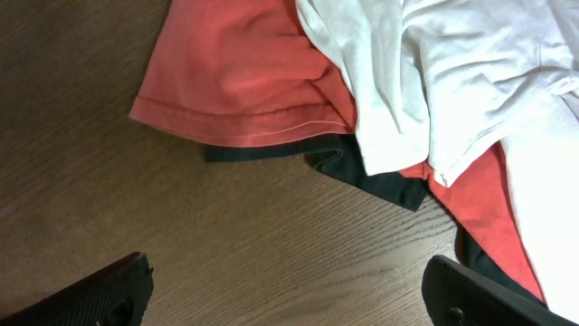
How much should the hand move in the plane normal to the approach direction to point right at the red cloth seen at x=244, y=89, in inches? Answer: 1.1 to the left; 1.3 up
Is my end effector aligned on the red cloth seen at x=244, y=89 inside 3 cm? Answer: no
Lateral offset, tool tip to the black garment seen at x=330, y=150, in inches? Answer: 1.1 to the right
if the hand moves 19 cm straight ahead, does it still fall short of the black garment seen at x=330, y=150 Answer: no
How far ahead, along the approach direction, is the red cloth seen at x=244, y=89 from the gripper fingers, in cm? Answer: 12.6
